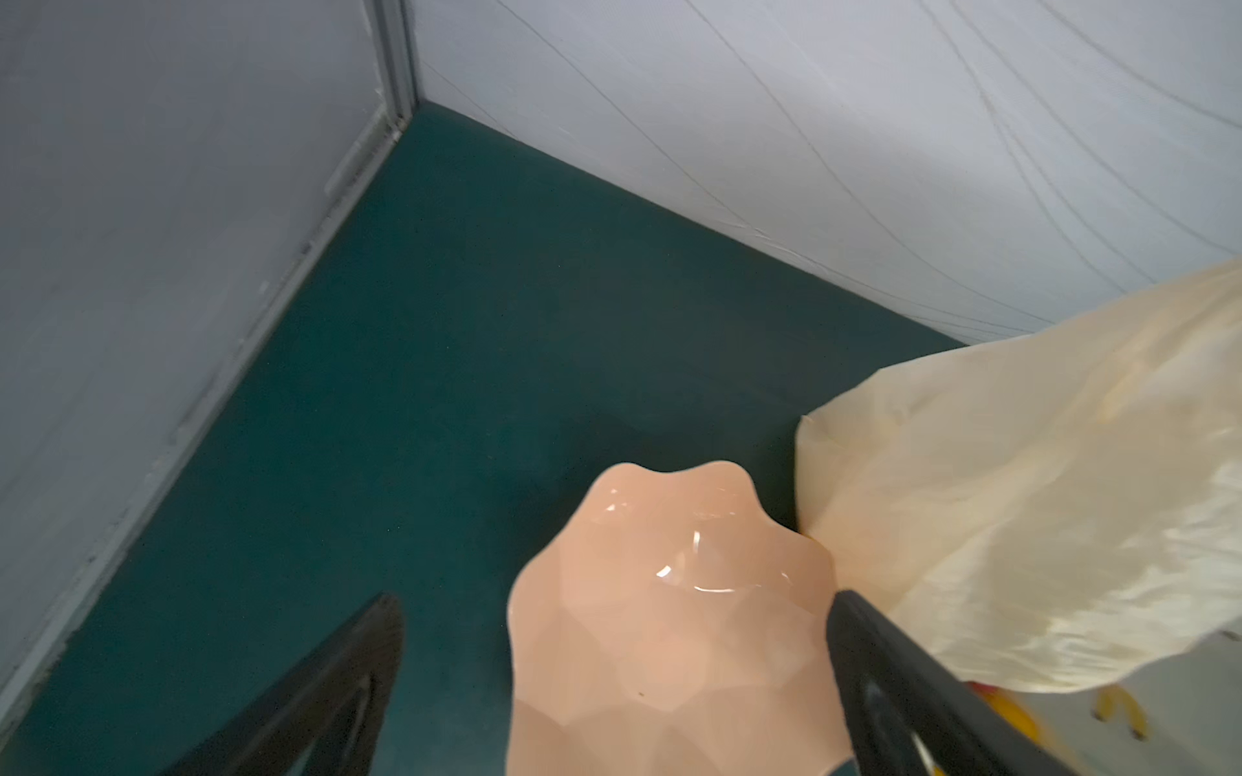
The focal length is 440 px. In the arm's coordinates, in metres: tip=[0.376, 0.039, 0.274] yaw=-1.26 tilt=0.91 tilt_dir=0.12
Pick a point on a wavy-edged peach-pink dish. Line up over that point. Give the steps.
Wavy-edged peach-pink dish: at (671, 639)
Spot straight below the gripper: (534, 607)
Gap right in the image ≈ 0.111 m
Gap up in the image ≈ -0.023 m
Image right, in the arm's axes = (cos(yaw), sin(yaw)) = (cos(-1.26), sin(-1.26)) = (0.306, -0.952)
Image up, in the arm's axes = (-sin(yaw), cos(yaw)) = (0.952, 0.306)
Move = gap right × image right + gap up × image up = 0.111 × (0.306, -0.952) + (-0.023) × (0.952, 0.306) = (0.012, -0.113) m
Target = tip + move = (0.376, 0.039) + (0.012, -0.113) = (0.388, -0.074) m
Distance to move = √(0.012² + (-0.113)²) = 0.114 m
Lined up already (within 0.02 m)? 0.114 ≥ 0.02, so no
